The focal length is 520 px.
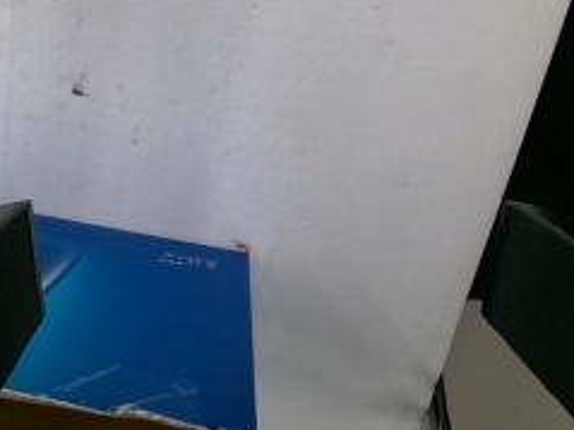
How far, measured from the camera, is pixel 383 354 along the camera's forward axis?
0.361 m

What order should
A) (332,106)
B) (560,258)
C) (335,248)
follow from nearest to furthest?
(560,258)
(332,106)
(335,248)

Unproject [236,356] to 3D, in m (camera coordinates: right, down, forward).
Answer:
(-0.021, 0.058, 0.212)

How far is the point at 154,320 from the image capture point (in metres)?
0.221

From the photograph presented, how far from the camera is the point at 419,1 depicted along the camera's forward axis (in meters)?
0.294

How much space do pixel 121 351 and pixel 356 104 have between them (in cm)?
19.2

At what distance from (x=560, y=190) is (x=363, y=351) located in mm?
212

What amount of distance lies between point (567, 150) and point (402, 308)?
0.194m

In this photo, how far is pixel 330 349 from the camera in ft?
1.167

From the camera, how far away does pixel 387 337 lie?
0.357 m

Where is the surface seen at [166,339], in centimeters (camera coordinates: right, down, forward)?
(-5.0, 5.1, 21.0)

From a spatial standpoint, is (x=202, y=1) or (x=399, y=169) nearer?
(x=202, y=1)

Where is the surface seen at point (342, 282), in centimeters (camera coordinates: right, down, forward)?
(3.4, 4.3, 34.1)

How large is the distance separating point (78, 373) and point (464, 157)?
0.247 metres

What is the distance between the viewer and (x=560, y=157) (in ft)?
1.413

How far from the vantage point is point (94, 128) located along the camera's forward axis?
0.295m

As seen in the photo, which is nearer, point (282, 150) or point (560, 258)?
point (560, 258)

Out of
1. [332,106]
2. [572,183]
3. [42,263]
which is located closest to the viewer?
[42,263]

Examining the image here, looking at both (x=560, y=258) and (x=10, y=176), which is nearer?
(x=560, y=258)

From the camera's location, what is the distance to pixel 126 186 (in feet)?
1.007

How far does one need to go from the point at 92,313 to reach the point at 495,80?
251 millimetres

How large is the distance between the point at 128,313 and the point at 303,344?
0.160 meters

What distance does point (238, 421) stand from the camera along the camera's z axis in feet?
0.575
